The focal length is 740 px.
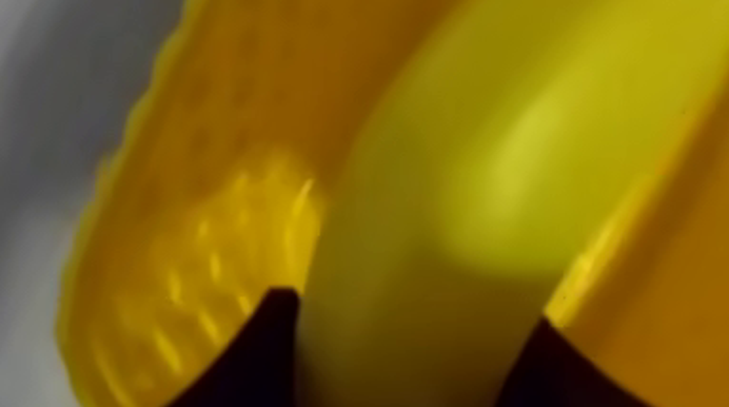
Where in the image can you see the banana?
(541, 134)

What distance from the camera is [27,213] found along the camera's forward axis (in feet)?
0.92

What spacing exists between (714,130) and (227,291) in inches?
7.00

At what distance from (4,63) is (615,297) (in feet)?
0.83

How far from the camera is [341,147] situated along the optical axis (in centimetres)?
25.5

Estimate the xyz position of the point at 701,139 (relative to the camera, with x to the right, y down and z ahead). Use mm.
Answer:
(120, -22, 243)

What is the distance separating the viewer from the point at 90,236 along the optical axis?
0.526 ft

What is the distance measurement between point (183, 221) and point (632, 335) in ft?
0.51

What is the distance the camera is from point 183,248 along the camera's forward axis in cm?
21.4

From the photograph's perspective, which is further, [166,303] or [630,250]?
[630,250]

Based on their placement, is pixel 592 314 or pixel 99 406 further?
pixel 592 314

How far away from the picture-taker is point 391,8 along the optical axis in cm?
23.7

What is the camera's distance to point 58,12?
0.26 m

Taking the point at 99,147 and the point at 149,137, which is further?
the point at 99,147

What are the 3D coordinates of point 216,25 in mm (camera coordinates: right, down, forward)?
(-35, -41, 165)

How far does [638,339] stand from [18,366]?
0.26 metres

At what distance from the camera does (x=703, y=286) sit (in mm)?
225

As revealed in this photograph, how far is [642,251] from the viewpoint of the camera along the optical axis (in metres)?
0.25
